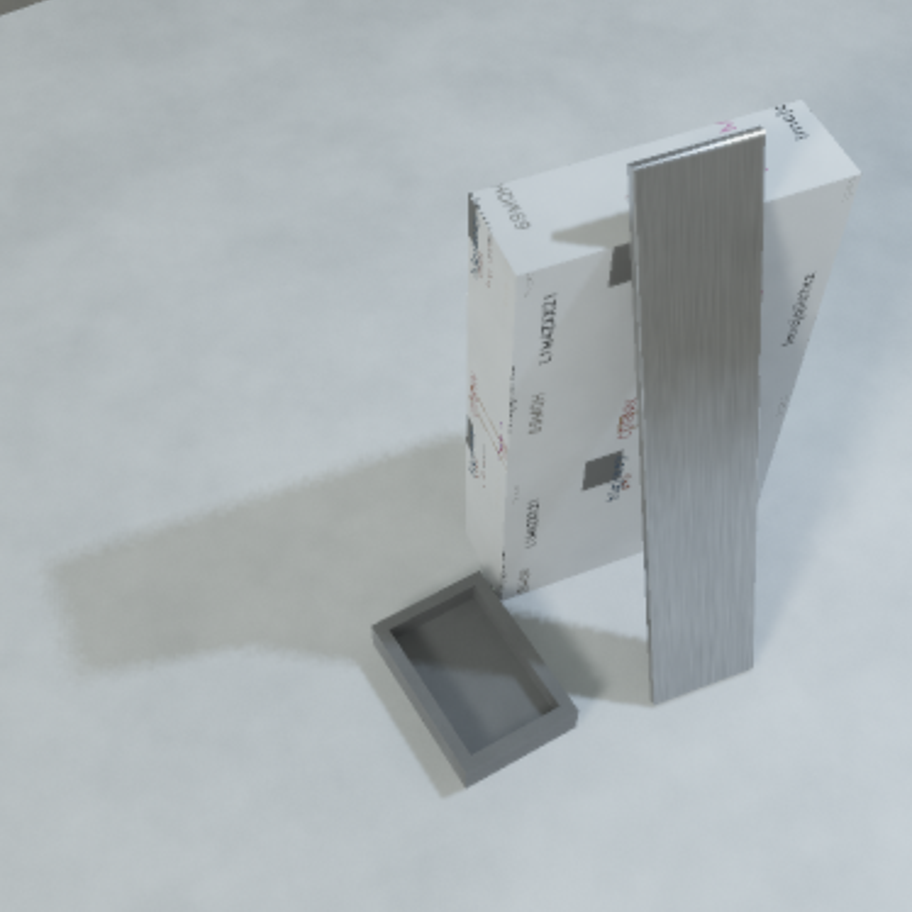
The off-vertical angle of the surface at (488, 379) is 0°.
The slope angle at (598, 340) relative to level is 90°.
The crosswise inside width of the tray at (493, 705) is 3.8 cm.
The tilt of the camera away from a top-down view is 37°.
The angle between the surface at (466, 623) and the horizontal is 0°.
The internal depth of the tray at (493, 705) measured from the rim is 0.9 cm.
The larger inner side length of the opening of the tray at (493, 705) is 6.1 cm.
